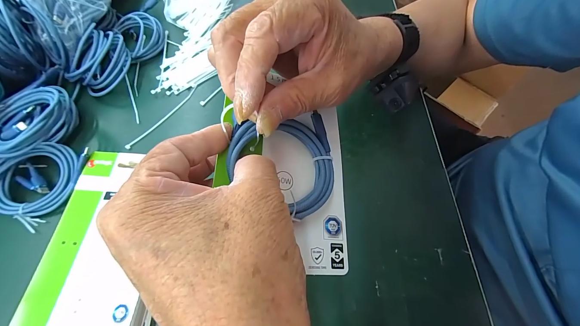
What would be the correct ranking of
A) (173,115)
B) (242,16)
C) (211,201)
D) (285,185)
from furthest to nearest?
(173,115)
(285,185)
(242,16)
(211,201)

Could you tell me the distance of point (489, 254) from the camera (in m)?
0.252

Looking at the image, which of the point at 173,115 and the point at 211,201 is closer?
the point at 211,201

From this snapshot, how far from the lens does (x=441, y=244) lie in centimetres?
24.4

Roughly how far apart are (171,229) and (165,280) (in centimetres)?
1.9

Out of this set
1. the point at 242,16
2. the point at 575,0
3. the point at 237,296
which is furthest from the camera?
the point at 575,0

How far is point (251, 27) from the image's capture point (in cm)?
12.9

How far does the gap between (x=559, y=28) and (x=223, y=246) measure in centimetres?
33.9

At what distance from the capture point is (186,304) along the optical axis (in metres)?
0.089

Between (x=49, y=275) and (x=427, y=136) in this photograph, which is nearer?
(x=49, y=275)

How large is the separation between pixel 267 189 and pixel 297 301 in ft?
0.159

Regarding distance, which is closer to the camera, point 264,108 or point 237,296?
point 237,296

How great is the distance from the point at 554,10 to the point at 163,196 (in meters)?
0.348

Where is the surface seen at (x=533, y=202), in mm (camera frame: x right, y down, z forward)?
(225, 37, 231)

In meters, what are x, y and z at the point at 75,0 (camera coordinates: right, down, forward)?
(-0.272, -0.206, 0.317)

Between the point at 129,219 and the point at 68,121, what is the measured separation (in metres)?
0.292

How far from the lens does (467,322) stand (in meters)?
0.215

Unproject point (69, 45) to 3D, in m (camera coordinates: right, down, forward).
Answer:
(-0.280, -0.150, 0.318)

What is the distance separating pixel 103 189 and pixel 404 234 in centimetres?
30.9

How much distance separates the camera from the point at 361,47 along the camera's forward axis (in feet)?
0.573

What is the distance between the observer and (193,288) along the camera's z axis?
0.294 ft

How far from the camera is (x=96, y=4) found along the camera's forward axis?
0.336 metres

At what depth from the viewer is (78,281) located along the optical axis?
0.218m
